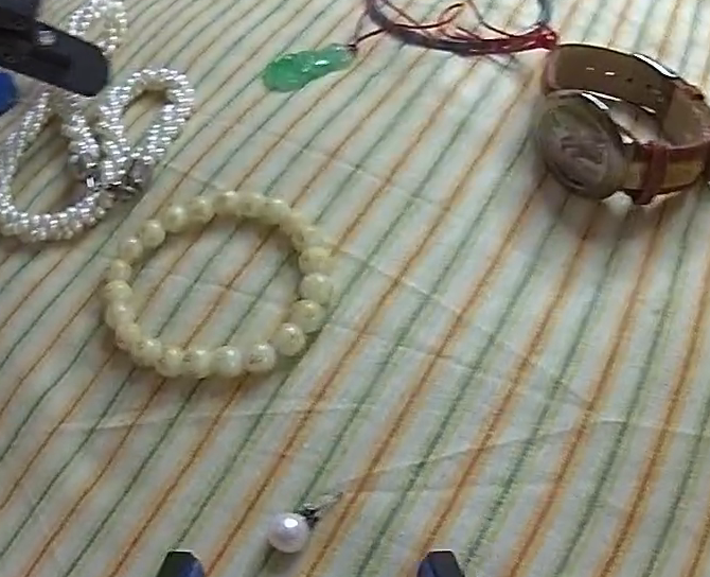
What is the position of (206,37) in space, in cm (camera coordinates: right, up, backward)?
(-5.4, 9.7, -23.2)

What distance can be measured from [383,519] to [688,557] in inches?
2.70

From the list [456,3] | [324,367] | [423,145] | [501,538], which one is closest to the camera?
[501,538]

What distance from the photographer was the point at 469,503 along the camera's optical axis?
0.130 m

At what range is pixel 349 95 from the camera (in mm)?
204

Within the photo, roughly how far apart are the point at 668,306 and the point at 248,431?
109 mm

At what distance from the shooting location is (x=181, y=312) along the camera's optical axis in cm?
16.2

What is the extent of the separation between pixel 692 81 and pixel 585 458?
15.3cm

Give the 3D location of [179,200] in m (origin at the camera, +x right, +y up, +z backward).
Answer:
(-0.050, 0.026, -0.184)

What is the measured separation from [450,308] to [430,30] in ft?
0.392

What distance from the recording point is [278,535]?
0.414 ft

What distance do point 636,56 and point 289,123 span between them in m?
0.114

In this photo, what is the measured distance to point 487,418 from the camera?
141 millimetres

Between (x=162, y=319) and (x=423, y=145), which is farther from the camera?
(x=423, y=145)

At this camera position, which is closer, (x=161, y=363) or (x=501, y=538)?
(x=501, y=538)

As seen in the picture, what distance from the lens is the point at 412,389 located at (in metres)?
0.146

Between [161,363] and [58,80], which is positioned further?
[58,80]

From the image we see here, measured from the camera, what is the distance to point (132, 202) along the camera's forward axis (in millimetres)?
187

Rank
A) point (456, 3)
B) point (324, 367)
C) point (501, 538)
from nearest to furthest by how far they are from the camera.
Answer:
point (501, 538)
point (324, 367)
point (456, 3)

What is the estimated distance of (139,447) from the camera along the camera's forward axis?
5.63 inches

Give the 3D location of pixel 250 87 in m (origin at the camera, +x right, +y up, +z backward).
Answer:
(-0.034, 0.068, -0.211)

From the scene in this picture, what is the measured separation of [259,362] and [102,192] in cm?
8.2

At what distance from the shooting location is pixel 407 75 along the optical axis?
209mm
